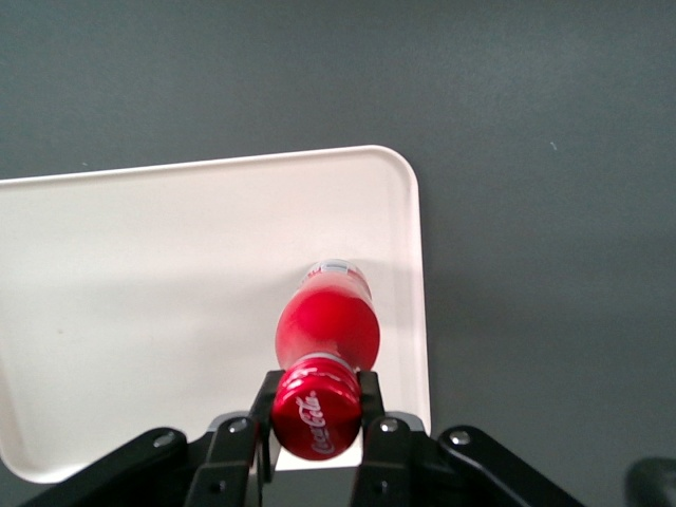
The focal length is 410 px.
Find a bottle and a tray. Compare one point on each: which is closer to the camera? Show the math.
Bottle: at (327, 340), depth ≈ 17.1 cm
Tray: at (149, 279), depth ≈ 33.5 cm
Compare the depths: 17.1 < 33.5
Answer: bottle
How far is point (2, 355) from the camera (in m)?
0.350
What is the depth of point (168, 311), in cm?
34.0
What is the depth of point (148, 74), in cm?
30.6
